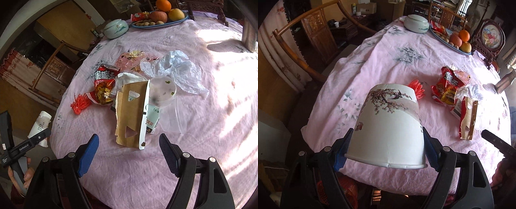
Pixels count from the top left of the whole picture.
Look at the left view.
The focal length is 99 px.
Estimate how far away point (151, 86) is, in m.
0.184
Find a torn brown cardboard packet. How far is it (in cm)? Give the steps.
Pixel: (130, 113)
Edges: (128, 147), (133, 82)
Size in the image = sqrt((133 - 128)^2 + (147 - 82)^2) = 65 px
Real size: about 12.0 cm
Distance from the camera = focal length * real size / size in the image = 99 * 12.0 / 65 = 18.3 cm
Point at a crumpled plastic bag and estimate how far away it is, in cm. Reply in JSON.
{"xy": [176, 70], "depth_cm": 17.4}
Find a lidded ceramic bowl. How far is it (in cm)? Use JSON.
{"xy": [115, 29], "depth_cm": 37.0}
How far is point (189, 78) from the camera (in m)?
0.159
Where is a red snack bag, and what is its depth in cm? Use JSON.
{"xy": [103, 86], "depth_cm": 21.7}
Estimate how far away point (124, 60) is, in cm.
18.4
